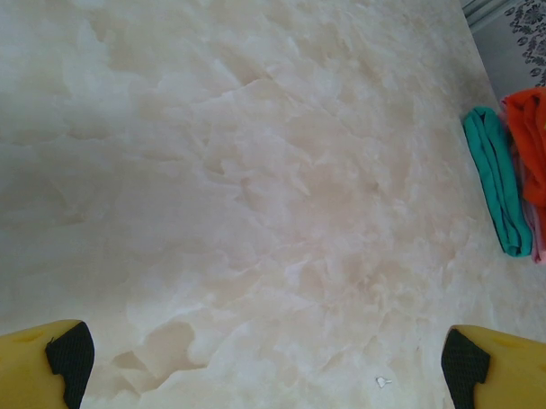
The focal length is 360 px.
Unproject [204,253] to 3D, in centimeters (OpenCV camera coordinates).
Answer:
(-3.8, 2.7, 19.7)

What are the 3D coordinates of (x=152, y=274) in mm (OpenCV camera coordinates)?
(-61, 35, 176)

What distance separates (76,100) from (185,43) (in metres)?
0.087

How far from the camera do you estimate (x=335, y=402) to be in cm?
21.7

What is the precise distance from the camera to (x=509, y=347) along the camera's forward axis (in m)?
0.077

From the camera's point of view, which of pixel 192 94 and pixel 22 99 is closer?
pixel 22 99

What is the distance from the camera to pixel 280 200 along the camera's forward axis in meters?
0.241

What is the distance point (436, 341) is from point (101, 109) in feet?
0.992

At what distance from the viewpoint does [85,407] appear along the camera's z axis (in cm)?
14.3

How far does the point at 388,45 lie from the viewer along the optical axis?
40.8 centimetres

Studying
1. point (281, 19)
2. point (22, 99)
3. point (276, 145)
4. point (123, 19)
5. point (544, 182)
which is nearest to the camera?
point (22, 99)

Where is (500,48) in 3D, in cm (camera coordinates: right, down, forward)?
(40.0, -27.3, 63.1)

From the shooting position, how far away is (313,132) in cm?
28.3

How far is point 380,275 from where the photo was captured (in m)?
0.278

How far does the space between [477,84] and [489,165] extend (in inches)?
6.87

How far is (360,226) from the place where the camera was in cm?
28.2

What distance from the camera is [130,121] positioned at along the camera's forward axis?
0.195 m

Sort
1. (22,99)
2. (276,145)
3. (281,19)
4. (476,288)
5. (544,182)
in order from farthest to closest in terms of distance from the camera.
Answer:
(544,182)
(476,288)
(281,19)
(276,145)
(22,99)

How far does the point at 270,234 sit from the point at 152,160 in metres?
0.085

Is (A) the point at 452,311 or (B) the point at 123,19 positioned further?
(A) the point at 452,311

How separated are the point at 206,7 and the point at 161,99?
3.68 inches

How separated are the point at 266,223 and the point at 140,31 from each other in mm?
143

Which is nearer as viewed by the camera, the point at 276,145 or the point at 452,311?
the point at 276,145
